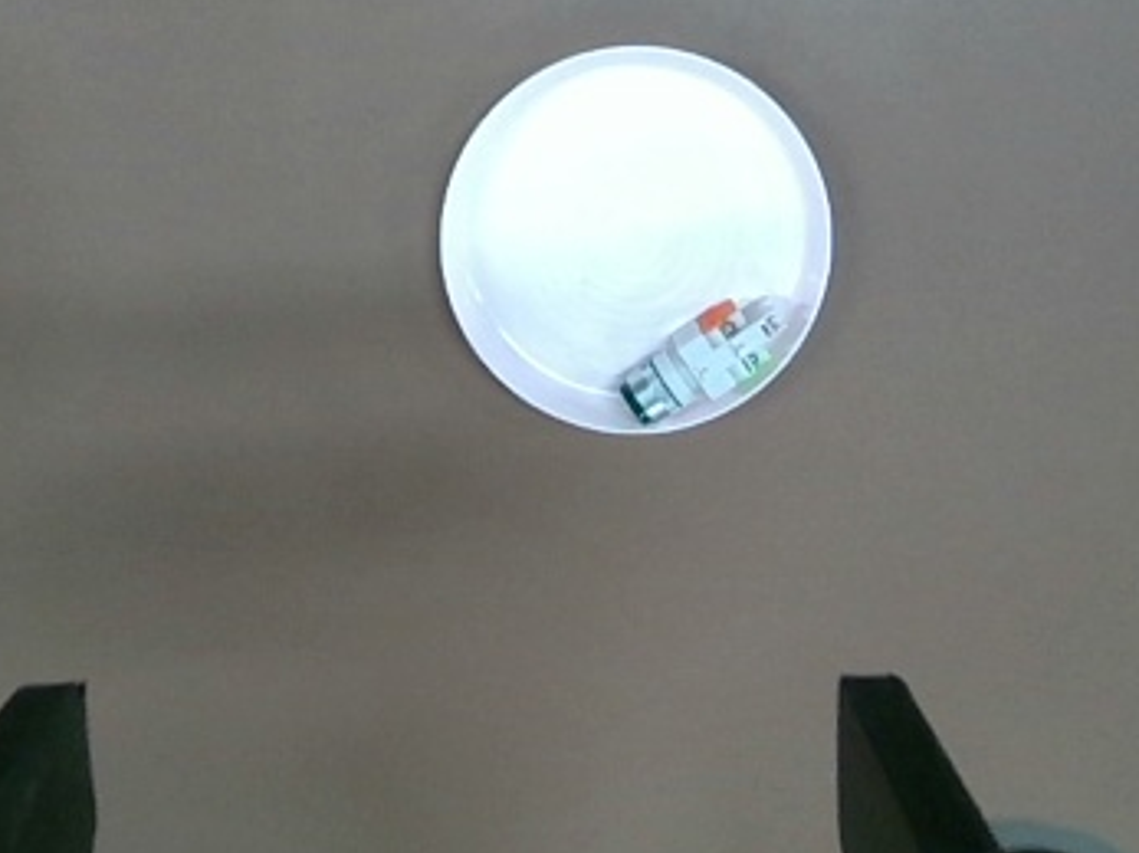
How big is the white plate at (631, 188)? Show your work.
Actual span ≈ 18.3 cm
Edges: (441, 239), (828, 239)
Apparent span = 828 − 441 = 387 px
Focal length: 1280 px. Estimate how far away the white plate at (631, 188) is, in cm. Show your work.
Depth = focal length × actual span / apparent span = 1280 × 18.3 / 387 = 60.5 cm
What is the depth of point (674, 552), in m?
0.634
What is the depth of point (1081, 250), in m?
0.610
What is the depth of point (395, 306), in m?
0.623
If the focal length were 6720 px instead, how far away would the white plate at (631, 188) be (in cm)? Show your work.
Depth = focal length × actual span / apparent span = 6720 × 18.3 / 387 = 317.8 cm
